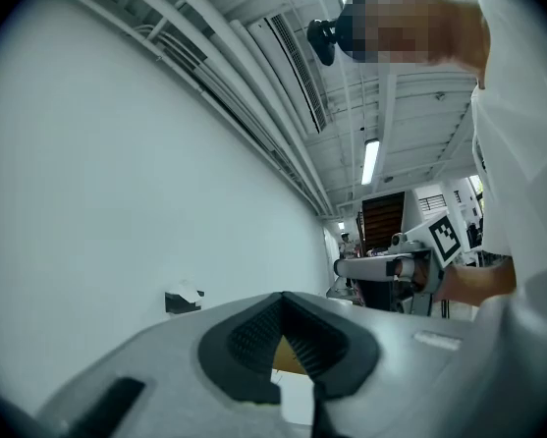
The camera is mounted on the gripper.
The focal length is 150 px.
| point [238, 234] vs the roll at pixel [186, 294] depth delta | 0.59 m |
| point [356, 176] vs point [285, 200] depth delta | 0.62 m |
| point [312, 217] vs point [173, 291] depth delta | 3.22 m |
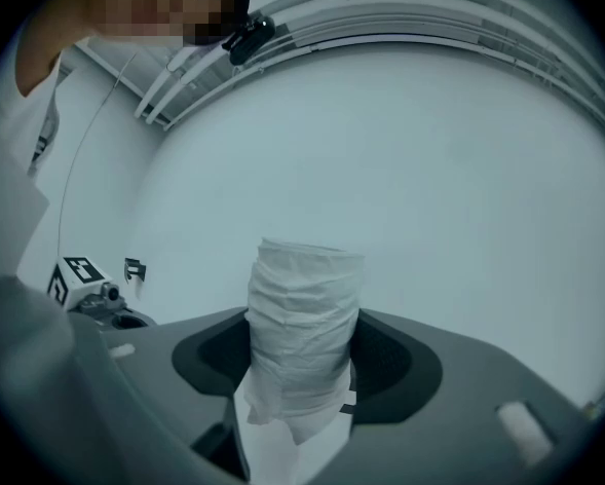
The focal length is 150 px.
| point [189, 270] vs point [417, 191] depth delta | 0.21 m |
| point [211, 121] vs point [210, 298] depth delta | 0.41 m |
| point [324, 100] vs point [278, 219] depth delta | 0.07 m |
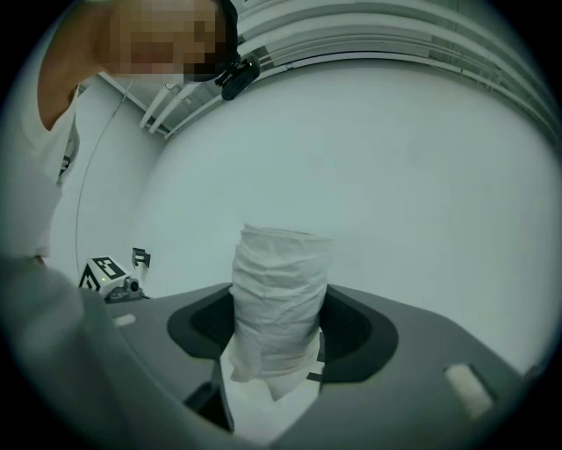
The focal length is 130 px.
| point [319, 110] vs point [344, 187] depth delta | 0.13 m |
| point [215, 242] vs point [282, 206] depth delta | 0.06 m |
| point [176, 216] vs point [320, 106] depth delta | 0.18 m |
